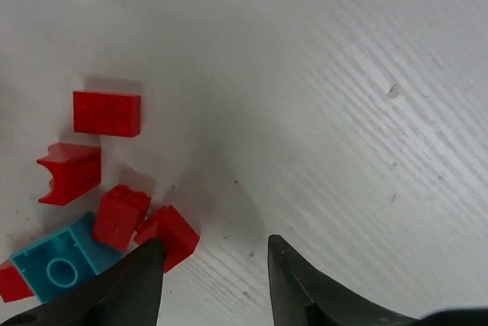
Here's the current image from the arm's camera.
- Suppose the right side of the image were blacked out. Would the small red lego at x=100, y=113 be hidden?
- no
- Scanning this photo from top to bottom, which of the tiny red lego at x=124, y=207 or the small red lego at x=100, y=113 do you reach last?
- the tiny red lego
